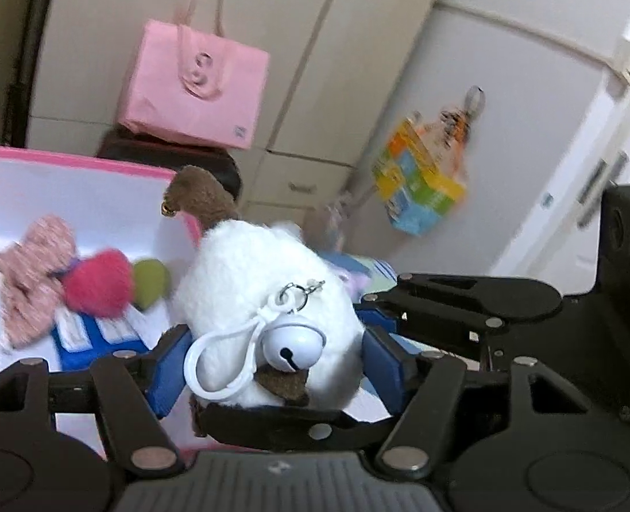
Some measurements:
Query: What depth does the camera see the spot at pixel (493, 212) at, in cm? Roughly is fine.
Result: 98 cm
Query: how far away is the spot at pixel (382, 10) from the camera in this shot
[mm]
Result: 1102 mm
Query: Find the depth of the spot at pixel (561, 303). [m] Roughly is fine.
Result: 0.17 m
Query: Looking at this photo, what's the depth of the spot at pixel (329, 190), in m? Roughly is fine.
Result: 1.49 m
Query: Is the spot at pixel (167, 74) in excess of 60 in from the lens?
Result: nope
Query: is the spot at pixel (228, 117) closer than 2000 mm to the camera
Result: yep
